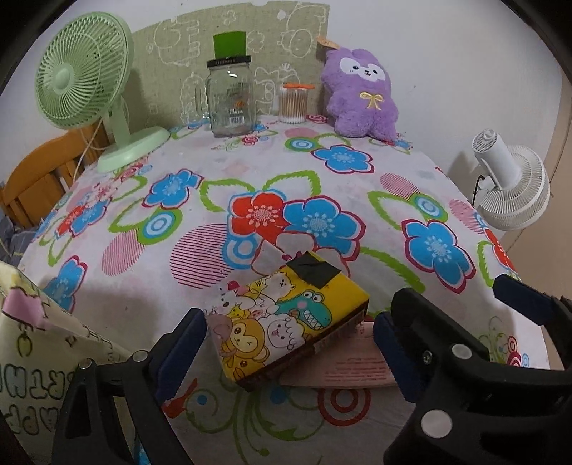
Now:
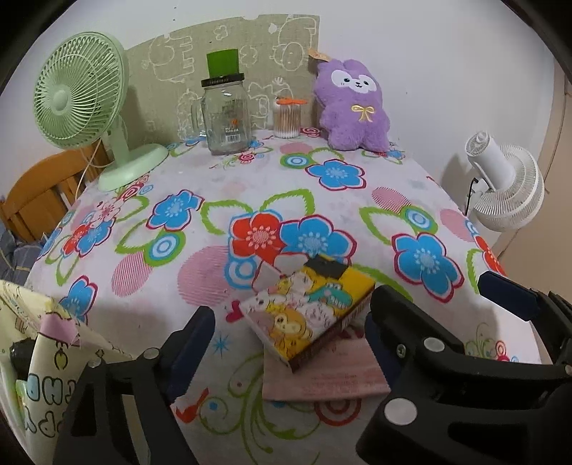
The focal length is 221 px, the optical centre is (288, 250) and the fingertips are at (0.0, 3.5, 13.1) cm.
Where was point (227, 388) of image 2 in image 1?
[218, 379]
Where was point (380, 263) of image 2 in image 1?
[391, 248]
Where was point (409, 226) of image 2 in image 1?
[419, 213]
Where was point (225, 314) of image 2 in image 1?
[220, 296]
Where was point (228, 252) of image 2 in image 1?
[227, 230]
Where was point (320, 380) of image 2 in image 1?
[325, 373]
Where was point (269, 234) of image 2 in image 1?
[271, 213]
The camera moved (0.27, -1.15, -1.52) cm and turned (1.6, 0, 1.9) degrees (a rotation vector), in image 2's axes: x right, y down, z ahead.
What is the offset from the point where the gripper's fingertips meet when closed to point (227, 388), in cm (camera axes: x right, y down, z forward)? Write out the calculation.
Same point in image 1: (218, 379)
Lens distortion: too large to triangulate
Depth by eye ≈ 11.5 cm
Right of the camera ≈ -3.8 cm
Down from the camera ≈ 8.7 cm
From the fingertips = (right, down, depth) − fingertips = (-3.8, 8.7, 11.5) − (0.0, 3.5, 13.1) = (-3.8, 5.2, -1.6) cm
Would closing now pinch that exact spot? no
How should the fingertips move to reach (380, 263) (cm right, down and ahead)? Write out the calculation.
Same point in image 1: (391, 248)
Lens distortion: too large to triangulate
Depth by eye ≈ 18.0 cm
Right of the camera ≈ 8.1 cm
Down from the camera ≈ 1.2 cm
From the fingertips = (right, down, depth) − fingertips = (8.1, 1.2, 18.0) − (0.0, 3.5, 13.1) = (8.1, -2.3, 4.9) cm
Would closing now pinch that exact spot? no
